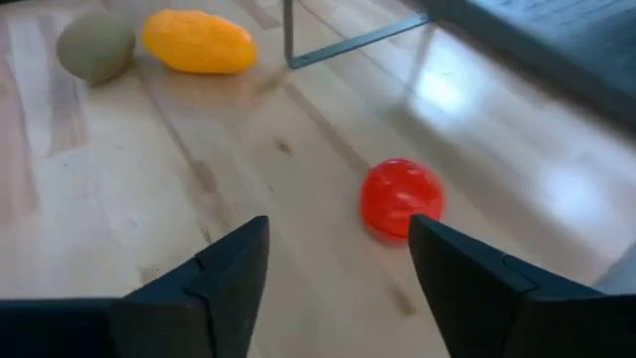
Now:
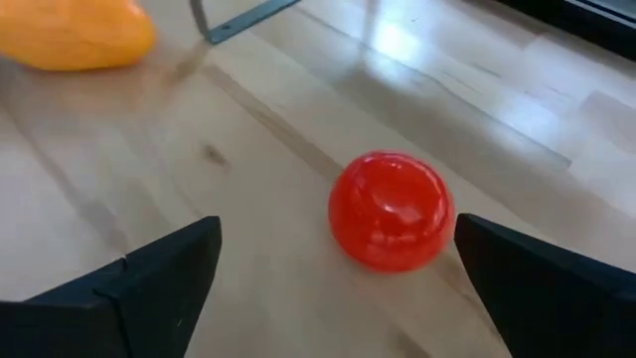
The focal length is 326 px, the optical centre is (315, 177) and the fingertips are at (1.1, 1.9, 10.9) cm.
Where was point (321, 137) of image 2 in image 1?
[361, 147]
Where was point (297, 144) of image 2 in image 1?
[343, 149]
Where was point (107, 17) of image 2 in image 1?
[229, 41]
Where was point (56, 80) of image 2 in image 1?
[182, 77]
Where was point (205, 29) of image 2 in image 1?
[289, 56]
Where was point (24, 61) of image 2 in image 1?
[167, 62]
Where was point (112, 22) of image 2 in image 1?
[231, 44]
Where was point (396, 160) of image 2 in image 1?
[410, 167]
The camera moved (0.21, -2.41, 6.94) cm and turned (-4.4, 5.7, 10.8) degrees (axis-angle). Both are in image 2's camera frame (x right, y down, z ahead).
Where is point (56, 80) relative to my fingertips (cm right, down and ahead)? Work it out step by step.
Same point in image 1: (182, 77)
Lens distortion: small
Corrected for the turn = (182, 77) rotated by (4.4, -5.7, -10.8) degrees = (118, 75)
Disparity in x = 118 - 56 = 62 px
Pixels from centre = 118 - 315 = -197 px
Depth = (focal length · move right - pixels from centre · move ahead) / disparity = (326 · 0.21 - (-197) · 6.94) / 62 = (68.46 - (-1367.18)) / 62 = 1435.64 / 62 = 23.2 cm
Right of the camera ≈ -18.7 cm
Down from the camera ≈ -7.0 cm
From the fingertips = (right, down, depth) - fingertips = (-18.7, -7.0, 23.2) - (1.1, 1.9, 10.9) = (-19.8, -8.9, 12.3) cm
Would the fingertips close on that exact spot? no
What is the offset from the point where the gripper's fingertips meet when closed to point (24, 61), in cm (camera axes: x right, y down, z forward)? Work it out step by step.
Same point in image 1: (167, 62)
Lens distortion: small
Corrected for the turn = (167, 62) rotated by (4.4, -5.7, -10.8) degrees = (97, 62)
Disparity in x = 97 - 24 = 73 px
Pixels from centre = 97 - 315 = -218 px
Depth = (focal length · move right - pixels from centre · move ahead) / disparity = (326 · 0.21 - (-218) · 6.94) / 73 = (68.46 - (-1512.92)) / 73 = 1581.38 / 73 = 21.7 cm
Right of the camera ≈ -19.7 cm
Down from the camera ≈ -7.8 cm
From the fingertips = (right, down, depth) - fingertips = (-19.7, -7.8, 21.7) - (1.1, 1.9, 10.9) = (-20.8, -9.7, 10.8) cm
Would the fingertips close on that exact spot? no
